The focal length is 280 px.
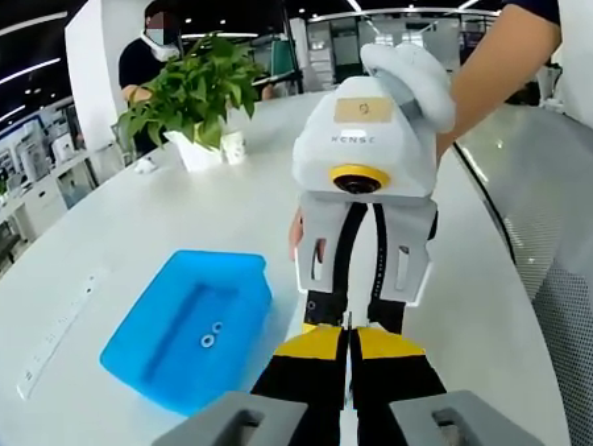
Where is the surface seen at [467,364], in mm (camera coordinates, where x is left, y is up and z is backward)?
(-131, -119, -173)

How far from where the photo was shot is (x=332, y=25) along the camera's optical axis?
427.9cm

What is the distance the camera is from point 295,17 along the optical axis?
4270 millimetres

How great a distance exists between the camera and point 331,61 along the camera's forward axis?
4655 mm

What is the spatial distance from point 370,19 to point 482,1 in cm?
231.6

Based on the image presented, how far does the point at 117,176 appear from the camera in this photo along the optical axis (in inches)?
36.86

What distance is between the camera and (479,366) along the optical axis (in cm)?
16.7

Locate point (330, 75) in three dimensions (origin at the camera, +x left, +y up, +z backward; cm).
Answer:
(-56.5, 282.4, -481.0)

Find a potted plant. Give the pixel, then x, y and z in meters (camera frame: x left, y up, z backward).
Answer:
[198,96], at (0.214, 0.253, -0.513)

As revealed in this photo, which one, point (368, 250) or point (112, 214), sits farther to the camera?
point (112, 214)

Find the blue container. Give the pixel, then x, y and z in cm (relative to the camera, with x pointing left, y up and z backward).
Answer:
(190,326), at (11.9, -11.2, -27.5)

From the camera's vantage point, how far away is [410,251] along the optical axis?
0.157m

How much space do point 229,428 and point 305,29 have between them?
225.01 inches

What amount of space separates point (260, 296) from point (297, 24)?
18.289ft

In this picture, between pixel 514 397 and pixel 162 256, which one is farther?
pixel 162 256

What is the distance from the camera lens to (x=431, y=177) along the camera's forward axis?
134mm

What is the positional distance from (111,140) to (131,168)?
2.073 metres

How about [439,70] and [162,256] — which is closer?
[439,70]

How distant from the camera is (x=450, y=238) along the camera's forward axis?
303 millimetres
